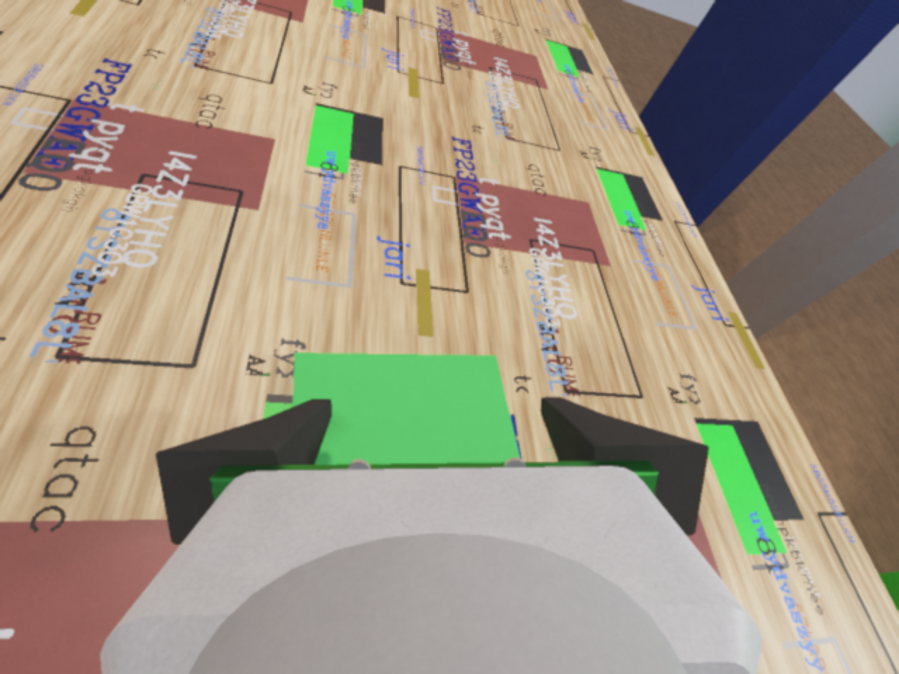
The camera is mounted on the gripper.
**How far in front of the end effector tip, along its axis, is the spot at (142, 360)?**
34mm

**How far must the end effector move forward until its tips are level with the spot at (316, 187)?**
138mm

**Relative move from jaws to the spot at (68, 281)?**
left by 160mm; up by 38mm; forward by 52mm

**left/right + up/down from the tool axis to the spot at (316, 187)**
left by 71mm; up by 83mm

**The spot at (142, 360): lateral and vertical shift needed to align the TCP?**
left by 122mm; up by 7mm

